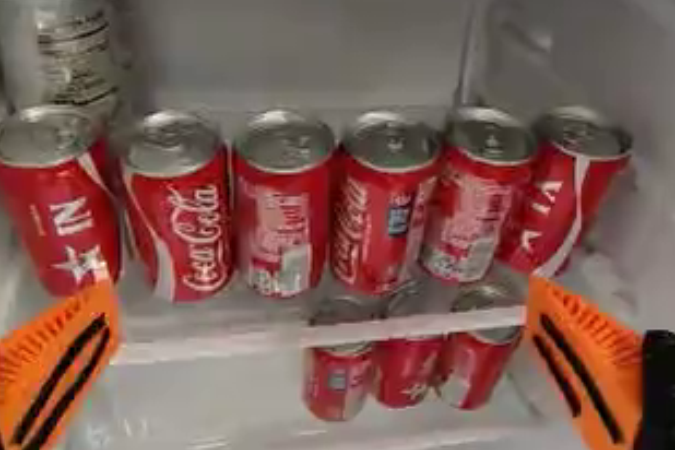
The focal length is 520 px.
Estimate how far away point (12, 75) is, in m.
0.286
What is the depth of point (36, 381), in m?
0.130
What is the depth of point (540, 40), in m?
0.409
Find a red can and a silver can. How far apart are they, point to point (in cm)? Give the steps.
Red can: pixel (46, 154), depth ≈ 25.3 cm
Silver can: pixel (46, 18), depth ≈ 27.0 cm
Difference in the image plane ≈ 7.2 cm
Depth difference = 27.0 - 25.3 = 1.7 cm
Distance = √(difference in the image plane² + depth difference²) = √(7.2² + 1.7²) = 7.4 cm
